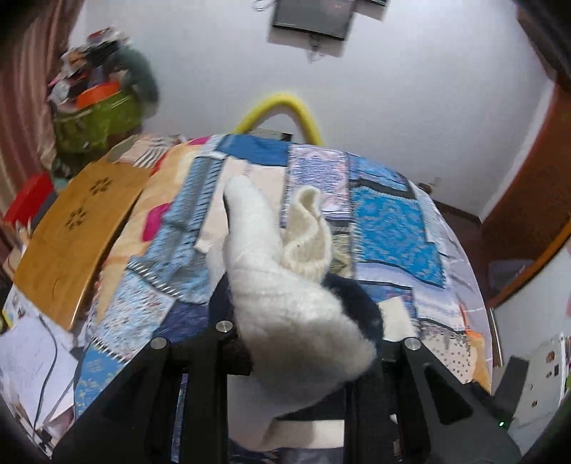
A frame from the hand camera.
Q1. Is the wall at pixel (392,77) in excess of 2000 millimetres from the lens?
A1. No

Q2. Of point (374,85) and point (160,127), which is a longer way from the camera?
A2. Point (160,127)

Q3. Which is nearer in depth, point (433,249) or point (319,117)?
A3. Point (433,249)

